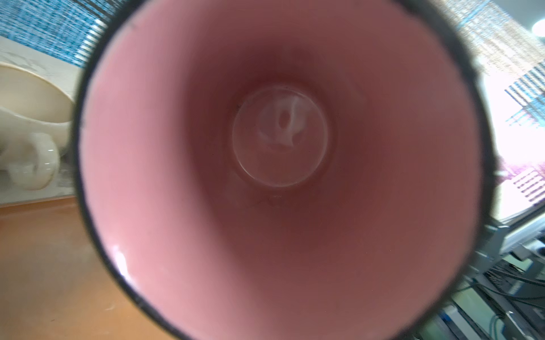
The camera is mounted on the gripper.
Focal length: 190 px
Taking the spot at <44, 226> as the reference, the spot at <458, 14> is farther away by 14.4 inches.
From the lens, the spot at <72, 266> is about 8.3 inches away.
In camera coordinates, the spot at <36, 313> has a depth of 6.8 inches.
